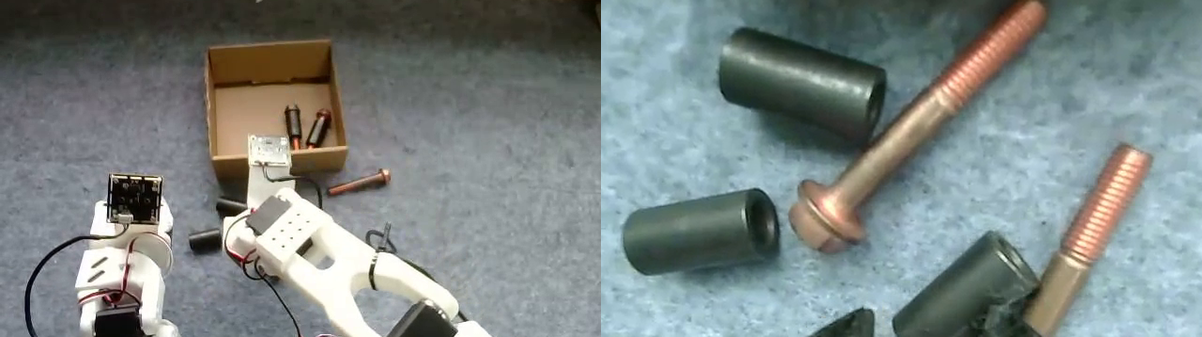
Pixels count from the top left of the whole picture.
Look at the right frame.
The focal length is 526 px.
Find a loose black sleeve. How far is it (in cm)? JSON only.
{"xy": [965, 299], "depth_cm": 12.3}
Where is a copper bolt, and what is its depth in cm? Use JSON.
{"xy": [1078, 235], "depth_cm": 12.3}
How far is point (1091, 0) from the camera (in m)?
0.116
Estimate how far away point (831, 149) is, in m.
0.134
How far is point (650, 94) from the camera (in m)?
0.137
